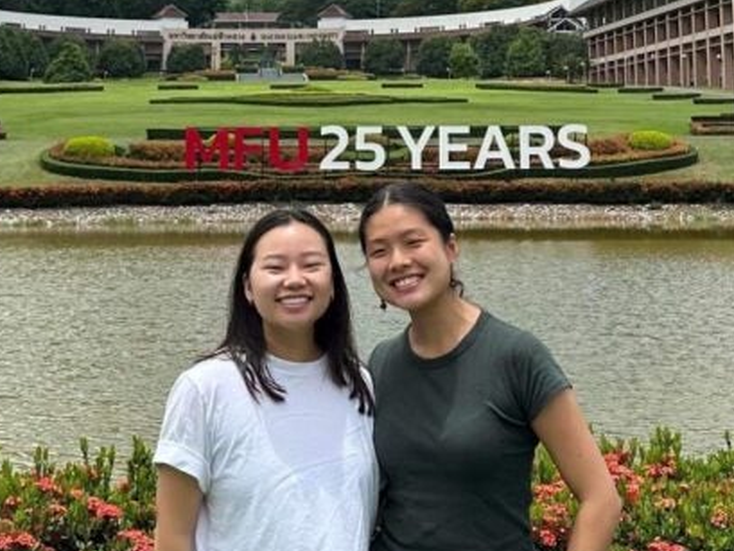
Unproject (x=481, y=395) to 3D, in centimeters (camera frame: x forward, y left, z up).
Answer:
(244, -26, -27)

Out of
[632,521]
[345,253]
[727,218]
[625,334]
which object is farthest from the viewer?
[727,218]

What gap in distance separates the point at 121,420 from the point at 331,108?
4616 cm

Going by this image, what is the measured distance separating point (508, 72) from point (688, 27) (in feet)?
41.8

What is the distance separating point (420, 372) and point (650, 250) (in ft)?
71.6

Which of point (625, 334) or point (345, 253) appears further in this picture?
point (345, 253)

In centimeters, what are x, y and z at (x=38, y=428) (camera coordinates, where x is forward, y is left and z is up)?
(849, 265, -123)

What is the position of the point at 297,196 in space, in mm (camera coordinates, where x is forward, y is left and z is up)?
(30788, 2049, 2307)

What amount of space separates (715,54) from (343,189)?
48725 mm

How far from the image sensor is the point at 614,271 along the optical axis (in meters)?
19.4

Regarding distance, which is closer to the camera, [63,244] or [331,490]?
[331,490]

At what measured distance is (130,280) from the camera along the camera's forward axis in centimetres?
1811

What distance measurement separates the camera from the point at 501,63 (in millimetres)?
79357

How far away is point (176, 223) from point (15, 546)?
26345mm

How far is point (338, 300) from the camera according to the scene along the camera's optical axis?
2.59 meters

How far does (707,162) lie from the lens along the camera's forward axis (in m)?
36.7

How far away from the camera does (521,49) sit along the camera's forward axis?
7820 centimetres

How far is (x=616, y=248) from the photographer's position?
2392 cm

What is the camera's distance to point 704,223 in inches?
1173

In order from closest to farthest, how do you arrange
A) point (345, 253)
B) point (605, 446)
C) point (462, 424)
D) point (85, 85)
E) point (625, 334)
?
point (462, 424), point (605, 446), point (625, 334), point (345, 253), point (85, 85)

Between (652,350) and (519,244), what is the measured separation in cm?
1307

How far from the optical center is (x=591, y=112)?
51531mm

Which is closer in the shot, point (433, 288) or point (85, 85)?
point (433, 288)
